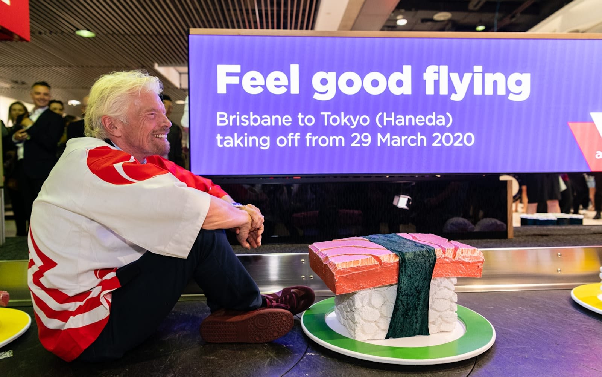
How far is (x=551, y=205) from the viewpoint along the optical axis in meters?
3.38

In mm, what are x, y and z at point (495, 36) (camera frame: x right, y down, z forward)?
(1080, -842, 2207)

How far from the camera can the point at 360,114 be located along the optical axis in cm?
219

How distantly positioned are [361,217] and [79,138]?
63.6 inches

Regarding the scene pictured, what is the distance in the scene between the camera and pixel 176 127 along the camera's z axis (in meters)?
3.78

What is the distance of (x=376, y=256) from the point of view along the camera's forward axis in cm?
131

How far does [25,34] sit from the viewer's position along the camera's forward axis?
1.89 meters

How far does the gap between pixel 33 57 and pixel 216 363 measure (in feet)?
23.5

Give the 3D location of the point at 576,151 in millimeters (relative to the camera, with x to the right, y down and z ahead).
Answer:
(1561, -208, 2258)

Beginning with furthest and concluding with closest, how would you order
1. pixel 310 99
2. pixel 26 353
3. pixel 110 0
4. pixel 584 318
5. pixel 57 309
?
pixel 110 0, pixel 310 99, pixel 584 318, pixel 26 353, pixel 57 309

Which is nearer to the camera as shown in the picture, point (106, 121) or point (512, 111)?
point (106, 121)

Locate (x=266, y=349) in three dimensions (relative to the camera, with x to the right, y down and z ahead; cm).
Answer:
(-12, 55, 136)

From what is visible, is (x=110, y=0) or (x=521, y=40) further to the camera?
(x=110, y=0)

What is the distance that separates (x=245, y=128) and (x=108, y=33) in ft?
15.2

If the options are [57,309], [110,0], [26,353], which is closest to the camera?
[57,309]

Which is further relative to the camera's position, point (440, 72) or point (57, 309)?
point (440, 72)

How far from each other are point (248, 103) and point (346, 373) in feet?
4.74

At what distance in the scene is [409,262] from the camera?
1312 millimetres

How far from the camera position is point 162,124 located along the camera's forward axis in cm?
144

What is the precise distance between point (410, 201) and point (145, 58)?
6048 millimetres

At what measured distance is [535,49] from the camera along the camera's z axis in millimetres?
2225

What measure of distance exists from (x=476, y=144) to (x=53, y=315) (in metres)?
2.11

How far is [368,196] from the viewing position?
7.89ft
